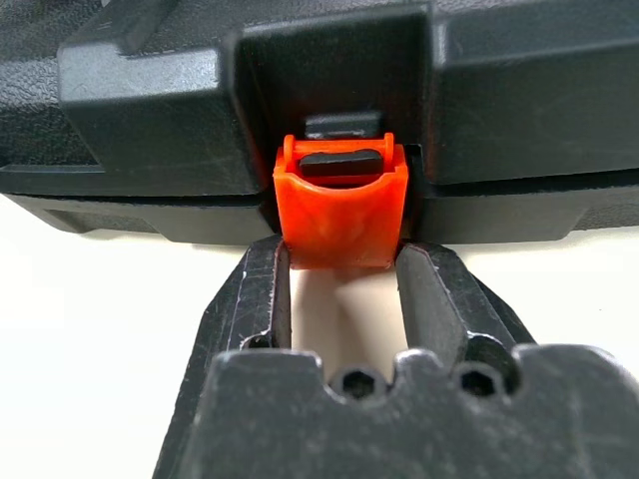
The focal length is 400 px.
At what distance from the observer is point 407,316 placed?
9.2cm

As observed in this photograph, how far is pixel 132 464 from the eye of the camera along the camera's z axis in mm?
93

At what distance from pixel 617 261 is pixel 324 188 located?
0.252 ft

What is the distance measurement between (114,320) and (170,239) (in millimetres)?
30

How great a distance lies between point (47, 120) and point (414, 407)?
0.299ft

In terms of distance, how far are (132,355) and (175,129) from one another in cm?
6.9

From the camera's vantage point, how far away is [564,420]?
0.158 ft

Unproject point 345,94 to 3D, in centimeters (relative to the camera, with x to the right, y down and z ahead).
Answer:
(0.6, -2.7, 7.5)

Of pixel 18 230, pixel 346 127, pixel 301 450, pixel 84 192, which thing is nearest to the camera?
pixel 301 450

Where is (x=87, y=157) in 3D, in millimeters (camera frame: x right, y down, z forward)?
(-53, -19, 90)

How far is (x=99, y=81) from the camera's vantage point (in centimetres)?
7.5

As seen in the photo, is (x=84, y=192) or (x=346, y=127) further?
(x=84, y=192)

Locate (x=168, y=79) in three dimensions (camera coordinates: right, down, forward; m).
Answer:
(-0.027, -0.028, 0.070)

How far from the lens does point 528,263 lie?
10.2 cm

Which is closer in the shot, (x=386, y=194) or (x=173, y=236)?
(x=386, y=194)

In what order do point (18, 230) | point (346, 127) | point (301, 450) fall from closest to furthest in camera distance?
point (301, 450) < point (346, 127) < point (18, 230)

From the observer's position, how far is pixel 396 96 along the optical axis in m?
0.07

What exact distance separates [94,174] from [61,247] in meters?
0.07

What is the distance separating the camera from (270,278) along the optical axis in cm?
7.8

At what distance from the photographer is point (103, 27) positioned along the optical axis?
0.08 meters

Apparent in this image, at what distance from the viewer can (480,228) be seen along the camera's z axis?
90 mm

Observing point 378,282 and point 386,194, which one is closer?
point 386,194

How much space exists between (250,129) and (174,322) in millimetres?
66
